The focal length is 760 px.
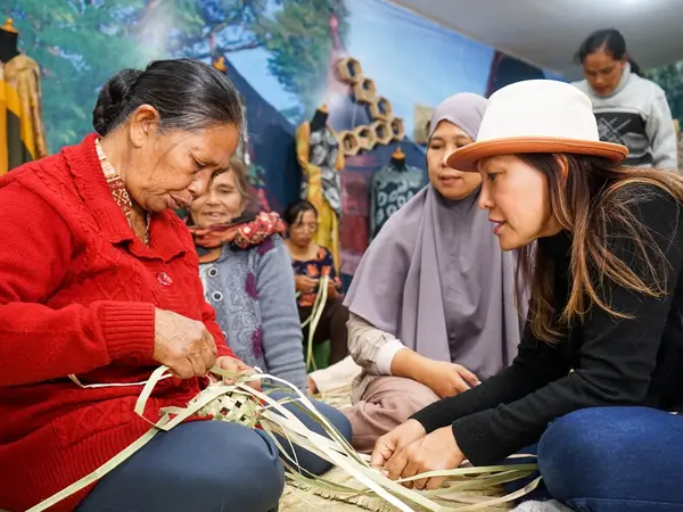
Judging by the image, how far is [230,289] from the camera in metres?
2.47

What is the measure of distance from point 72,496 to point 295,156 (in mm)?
4511

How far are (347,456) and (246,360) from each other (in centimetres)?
108

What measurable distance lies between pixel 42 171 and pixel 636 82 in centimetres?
337

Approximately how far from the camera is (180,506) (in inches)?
49.1

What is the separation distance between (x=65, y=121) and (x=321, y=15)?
232 cm

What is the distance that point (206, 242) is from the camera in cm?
250

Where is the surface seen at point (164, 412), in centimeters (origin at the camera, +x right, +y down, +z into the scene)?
(-31, 27, 133)

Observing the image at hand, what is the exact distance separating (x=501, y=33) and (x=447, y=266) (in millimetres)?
5387

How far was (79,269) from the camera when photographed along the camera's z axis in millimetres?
1312

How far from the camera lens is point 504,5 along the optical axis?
640cm

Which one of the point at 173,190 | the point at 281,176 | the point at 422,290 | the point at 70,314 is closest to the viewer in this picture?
the point at 70,314

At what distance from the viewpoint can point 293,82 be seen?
5.59m

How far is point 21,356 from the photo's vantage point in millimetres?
1141

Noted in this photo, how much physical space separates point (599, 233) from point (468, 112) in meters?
1.08

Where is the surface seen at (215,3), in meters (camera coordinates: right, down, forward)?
(-0.84, -1.68, 5.11)

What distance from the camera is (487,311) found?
229 centimetres

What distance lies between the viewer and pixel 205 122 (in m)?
1.44

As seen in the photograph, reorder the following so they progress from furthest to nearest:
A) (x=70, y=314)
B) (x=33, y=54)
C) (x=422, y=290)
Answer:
(x=33, y=54) > (x=422, y=290) > (x=70, y=314)

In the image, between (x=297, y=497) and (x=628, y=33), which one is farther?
(x=628, y=33)

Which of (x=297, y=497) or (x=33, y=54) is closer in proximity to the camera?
(x=297, y=497)

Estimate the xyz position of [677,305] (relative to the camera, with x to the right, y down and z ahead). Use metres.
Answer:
(0.60, 0.09, 1.35)

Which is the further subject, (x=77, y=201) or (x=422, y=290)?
(x=422, y=290)
